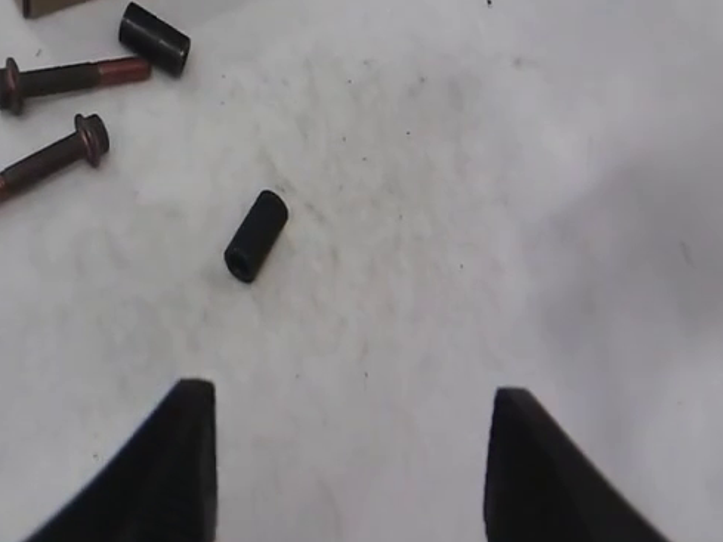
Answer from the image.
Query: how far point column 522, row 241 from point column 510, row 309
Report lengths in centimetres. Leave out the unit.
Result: 4.2
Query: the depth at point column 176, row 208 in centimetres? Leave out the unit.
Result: 31.3
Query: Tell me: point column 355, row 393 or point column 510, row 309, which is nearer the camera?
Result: point column 355, row 393
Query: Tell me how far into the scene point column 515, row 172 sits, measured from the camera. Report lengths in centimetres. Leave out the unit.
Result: 39.5
